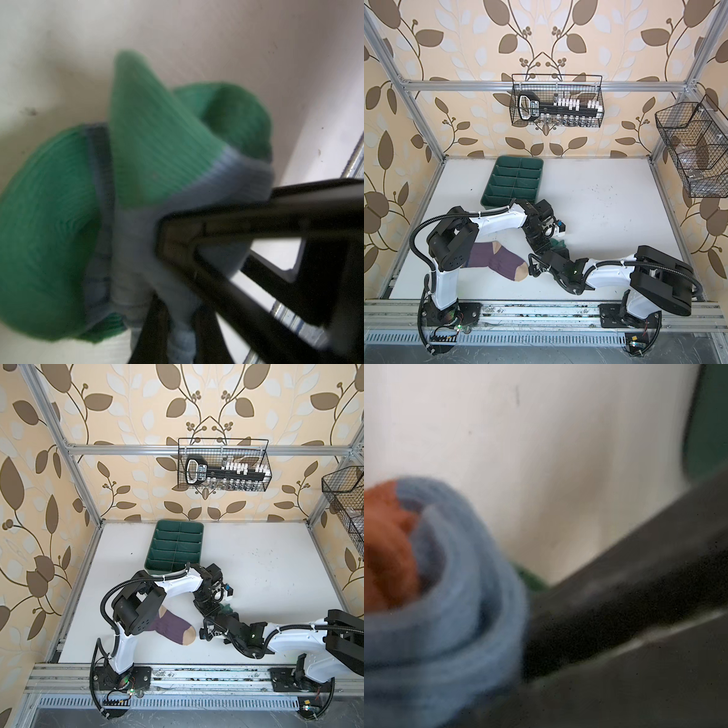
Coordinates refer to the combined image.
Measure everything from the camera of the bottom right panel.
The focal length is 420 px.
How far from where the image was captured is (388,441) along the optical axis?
0.264 feet

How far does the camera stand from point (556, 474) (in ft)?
0.457

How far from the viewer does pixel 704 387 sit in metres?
0.235

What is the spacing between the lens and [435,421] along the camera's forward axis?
9.1cm

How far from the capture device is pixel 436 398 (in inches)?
3.56

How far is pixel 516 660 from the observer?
0.205 feet

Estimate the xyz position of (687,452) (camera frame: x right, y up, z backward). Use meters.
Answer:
(0.064, 0.041, -0.239)

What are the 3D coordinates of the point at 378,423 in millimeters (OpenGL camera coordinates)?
(-32, 23, -78)

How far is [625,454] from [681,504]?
0.123 meters

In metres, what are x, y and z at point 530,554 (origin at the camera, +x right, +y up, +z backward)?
(-0.006, -0.003, -0.134)

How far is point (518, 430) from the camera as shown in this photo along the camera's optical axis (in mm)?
117

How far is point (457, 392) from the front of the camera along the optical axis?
0.312 ft

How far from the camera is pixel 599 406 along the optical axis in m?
0.157
